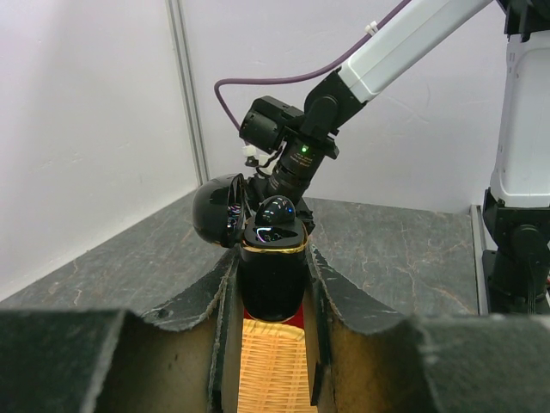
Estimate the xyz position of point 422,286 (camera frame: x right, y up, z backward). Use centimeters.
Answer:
(21.8, -12.1, -51.3)

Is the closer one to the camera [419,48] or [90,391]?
[90,391]

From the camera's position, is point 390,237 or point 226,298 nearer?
point 226,298

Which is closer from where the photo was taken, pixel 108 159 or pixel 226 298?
pixel 226 298

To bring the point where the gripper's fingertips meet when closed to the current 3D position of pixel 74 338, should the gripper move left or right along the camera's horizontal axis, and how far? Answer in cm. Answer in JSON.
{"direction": "left", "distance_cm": 1.8}

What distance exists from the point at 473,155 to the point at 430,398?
0.79m

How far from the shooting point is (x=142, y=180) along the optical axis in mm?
839

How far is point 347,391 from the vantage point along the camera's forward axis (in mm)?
62

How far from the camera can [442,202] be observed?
76.9 cm

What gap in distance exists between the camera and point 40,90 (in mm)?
604

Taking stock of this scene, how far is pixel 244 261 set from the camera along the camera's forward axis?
11.2 cm

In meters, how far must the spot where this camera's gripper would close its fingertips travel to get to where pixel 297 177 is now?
0.33

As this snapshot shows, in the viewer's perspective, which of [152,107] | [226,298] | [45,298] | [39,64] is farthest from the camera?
[152,107]

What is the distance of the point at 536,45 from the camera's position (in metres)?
0.34

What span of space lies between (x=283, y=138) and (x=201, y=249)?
314 mm

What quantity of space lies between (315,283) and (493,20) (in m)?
0.73

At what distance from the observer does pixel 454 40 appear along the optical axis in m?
0.64

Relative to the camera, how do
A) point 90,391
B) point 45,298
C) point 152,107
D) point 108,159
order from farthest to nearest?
point 152,107
point 108,159
point 45,298
point 90,391

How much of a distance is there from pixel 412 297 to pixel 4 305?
2.123 feet

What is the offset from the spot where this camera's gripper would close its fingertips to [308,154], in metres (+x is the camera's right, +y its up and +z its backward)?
(0.039, 0.089, -0.297)

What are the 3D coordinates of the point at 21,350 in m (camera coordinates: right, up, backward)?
(-0.024, -0.013, -0.031)

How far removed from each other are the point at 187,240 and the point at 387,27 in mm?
526

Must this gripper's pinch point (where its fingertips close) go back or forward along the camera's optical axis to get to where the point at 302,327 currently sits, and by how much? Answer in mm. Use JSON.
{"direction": "forward", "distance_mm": 274}

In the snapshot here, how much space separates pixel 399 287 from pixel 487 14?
0.52 meters

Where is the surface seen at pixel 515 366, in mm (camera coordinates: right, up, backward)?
(22, -15, -31)

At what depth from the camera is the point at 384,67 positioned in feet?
1.25

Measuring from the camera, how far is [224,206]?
0.11 metres
